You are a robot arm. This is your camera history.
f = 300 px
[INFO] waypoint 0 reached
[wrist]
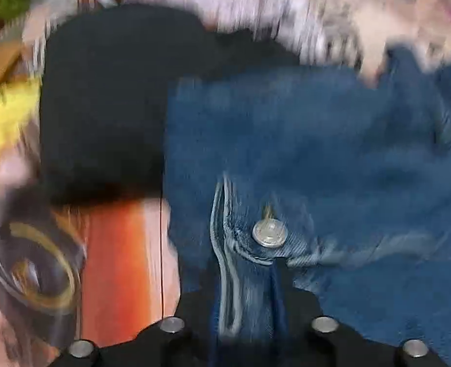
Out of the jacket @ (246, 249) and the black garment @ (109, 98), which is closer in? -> The jacket.
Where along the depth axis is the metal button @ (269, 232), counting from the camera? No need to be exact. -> Approximately 14 centimeters.
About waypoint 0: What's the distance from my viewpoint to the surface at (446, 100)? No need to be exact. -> Approximately 20 centimeters.
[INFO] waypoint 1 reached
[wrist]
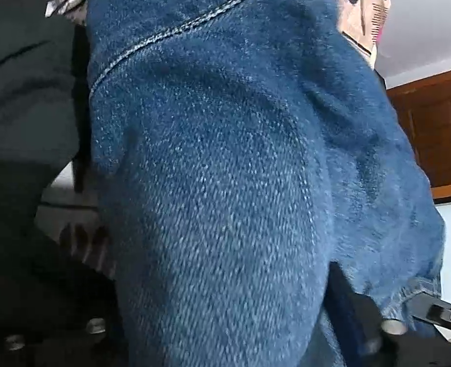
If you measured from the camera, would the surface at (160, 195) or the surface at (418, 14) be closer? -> The surface at (160, 195).
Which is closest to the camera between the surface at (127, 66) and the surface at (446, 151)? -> The surface at (127, 66).
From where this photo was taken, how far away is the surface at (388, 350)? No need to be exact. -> Approximately 6 centimeters.
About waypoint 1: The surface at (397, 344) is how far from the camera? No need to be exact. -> Approximately 6 centimeters.
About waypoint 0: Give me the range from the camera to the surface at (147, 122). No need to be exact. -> Approximately 20 centimeters.
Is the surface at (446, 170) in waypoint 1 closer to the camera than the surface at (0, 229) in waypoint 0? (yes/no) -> No.
